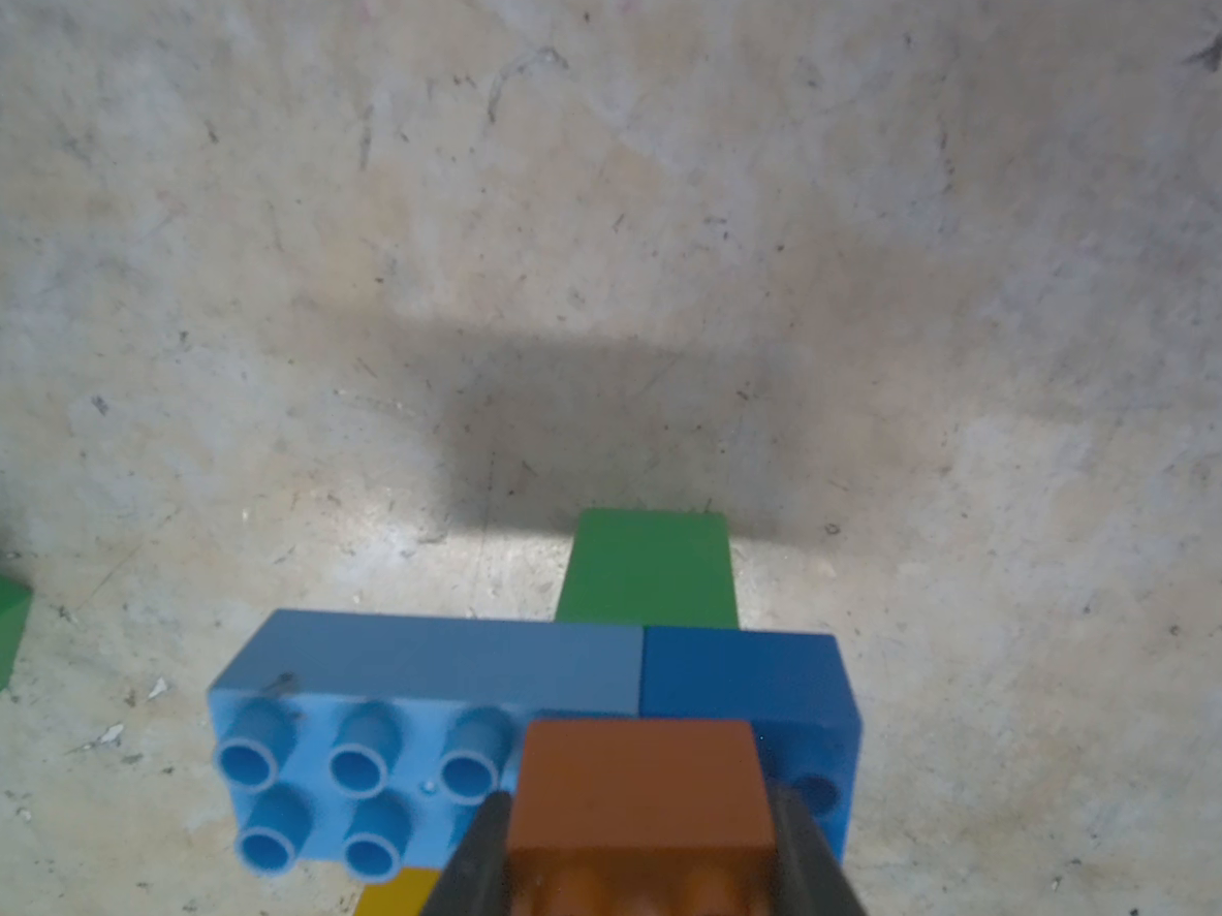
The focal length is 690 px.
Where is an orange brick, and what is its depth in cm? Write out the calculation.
Location: (641, 835)
Edge pixels: (508, 853), (774, 853)
Size in the image = 774 - 508 = 266 px
Real size ≈ 3.0 cm
Depth = focal length · real size / size in the image = 690 · 3.0 / 266 = 7.8 cm
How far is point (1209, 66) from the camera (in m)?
0.12
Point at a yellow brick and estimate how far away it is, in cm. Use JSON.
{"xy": [386, 908], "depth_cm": 17.2}
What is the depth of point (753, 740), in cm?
9.2
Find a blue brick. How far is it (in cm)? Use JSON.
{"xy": [373, 715], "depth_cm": 10.0}
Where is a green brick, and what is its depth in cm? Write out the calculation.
Location: (649, 572)
Edge pixels: (568, 565), (732, 572)
Size in the image = √((732 - 568)² + (572 - 565)²) = 164 px
Real size ≈ 3.2 cm
Depth = focal length · real size / size in the image = 690 · 3.2 / 164 = 13.5 cm
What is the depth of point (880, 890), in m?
0.19
